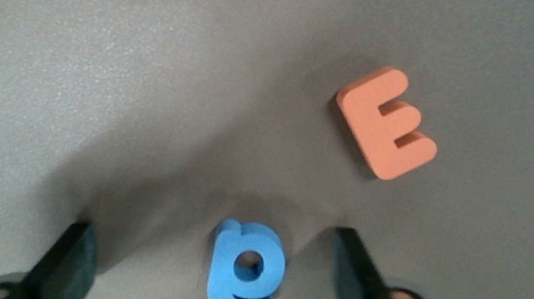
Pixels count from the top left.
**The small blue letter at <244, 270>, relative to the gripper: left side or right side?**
right

